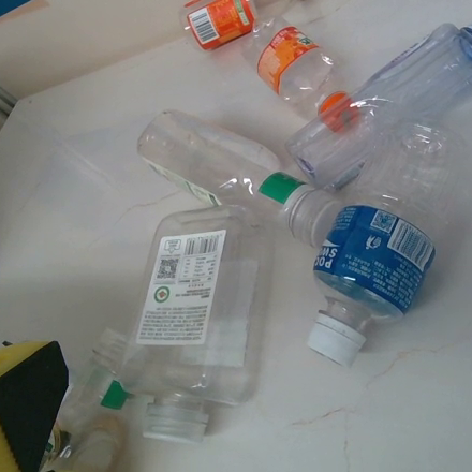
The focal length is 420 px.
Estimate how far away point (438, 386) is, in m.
0.242
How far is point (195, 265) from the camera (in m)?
0.307
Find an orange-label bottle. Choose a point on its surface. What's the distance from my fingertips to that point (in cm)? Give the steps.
Where the fingertips would meet: pixel (271, 365), depth ≈ 9.4 cm
Orange-label bottle: pixel (290, 43), depth ≈ 38.7 cm
Forward = object depth - fingertip depth = 38.7 - 9.4 = 29.3 cm
Right of the fingertips ≈ 2.2 cm
Down from the fingertips ≈ -19.1 cm
Straight-line distance = √(forward² + right² + down²) = √(29.3² + 2.2² + (-19.1)²) = 35.0 cm
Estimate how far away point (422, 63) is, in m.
0.311
